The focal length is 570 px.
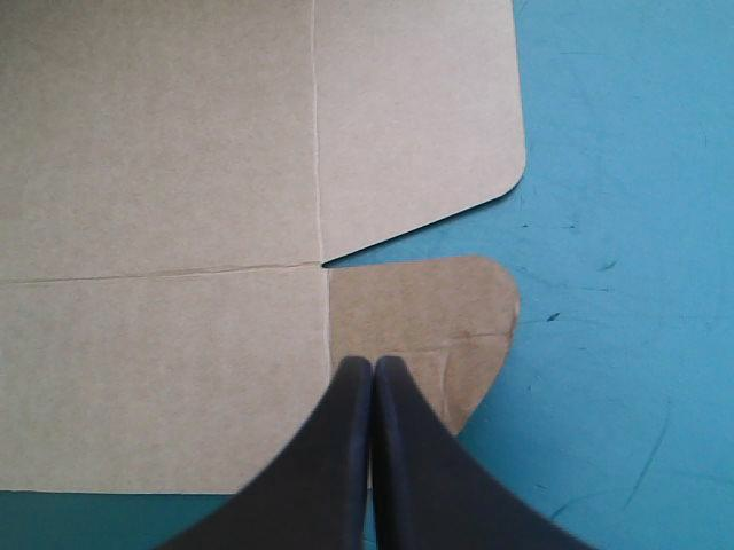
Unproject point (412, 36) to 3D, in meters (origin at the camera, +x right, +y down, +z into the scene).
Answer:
(0.024, -0.108, 0.288)

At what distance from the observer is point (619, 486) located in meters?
0.228

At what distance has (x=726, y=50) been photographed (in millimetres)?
262

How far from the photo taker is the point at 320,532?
62 millimetres

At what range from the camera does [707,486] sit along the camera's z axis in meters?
0.224

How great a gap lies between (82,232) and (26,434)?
100 mm

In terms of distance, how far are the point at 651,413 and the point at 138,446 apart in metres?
0.223

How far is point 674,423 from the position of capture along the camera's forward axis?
0.755 ft

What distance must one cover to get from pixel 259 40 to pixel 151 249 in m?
0.122

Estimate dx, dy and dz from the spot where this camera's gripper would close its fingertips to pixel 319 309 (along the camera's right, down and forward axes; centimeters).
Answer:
(-2.3, -0.4, 14.1)

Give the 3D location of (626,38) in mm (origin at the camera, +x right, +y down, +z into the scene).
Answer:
(123, -99, 270)

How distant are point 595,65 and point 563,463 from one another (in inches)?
7.09

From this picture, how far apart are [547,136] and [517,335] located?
0.307 ft

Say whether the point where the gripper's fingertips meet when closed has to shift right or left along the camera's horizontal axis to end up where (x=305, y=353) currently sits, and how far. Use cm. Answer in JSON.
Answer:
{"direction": "left", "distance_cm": 2.9}

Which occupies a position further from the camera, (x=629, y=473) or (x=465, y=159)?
(x=465, y=159)

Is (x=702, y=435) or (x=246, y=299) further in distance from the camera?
(x=246, y=299)

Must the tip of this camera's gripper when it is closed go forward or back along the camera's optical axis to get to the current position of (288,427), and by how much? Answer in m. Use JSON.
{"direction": "forward", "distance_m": 0.131}

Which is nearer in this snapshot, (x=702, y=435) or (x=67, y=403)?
(x=702, y=435)

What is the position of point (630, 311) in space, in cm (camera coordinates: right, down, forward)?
(11.2, 2.7, 24.2)

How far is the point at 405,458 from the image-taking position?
80 millimetres

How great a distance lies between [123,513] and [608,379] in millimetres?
220

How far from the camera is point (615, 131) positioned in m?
0.261

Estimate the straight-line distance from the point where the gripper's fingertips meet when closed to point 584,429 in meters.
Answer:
0.149

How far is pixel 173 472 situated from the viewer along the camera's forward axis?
0.841ft

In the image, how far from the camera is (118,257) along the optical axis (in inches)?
11.20
